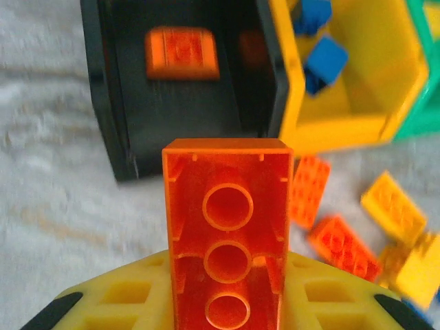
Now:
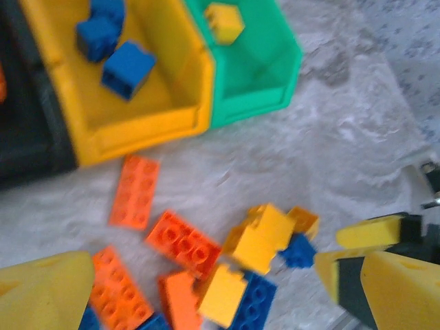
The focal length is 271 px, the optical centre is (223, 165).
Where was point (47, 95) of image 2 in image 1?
[281, 92]
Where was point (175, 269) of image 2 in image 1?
hidden
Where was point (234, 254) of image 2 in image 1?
[396, 278]
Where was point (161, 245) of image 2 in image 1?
[325, 249]
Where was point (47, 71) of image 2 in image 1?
[286, 70]
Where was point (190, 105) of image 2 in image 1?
[375, 113]
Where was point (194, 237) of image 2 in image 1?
[356, 250]
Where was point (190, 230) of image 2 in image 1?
[353, 241]
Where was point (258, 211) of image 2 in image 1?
[426, 240]
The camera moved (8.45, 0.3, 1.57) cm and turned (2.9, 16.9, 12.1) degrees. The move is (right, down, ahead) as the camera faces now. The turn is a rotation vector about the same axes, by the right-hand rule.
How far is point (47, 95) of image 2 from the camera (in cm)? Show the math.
Same point in image 1: (281, 92)
Lens distortion: small
Without the rotation = (281, 92) rotated by (-2.9, -16.9, -12.1) degrees = (186, 105)
Parallax in x = 186 − 47 = 139 px
Pixels from centre = 186 − 223 = -37 px
Depth = (focal length × move right − pixels from centre × move ahead) / parallax = (271 × 8.45 − (-37) × 1.57) / 139 = (2289.95 − (-58.09)) / 139 = 2348.04 / 139 = 16.9 cm
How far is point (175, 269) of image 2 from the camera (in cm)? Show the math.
Same point in image 1: hidden, so can't triangulate
Depth by eye ≈ 24.4 cm
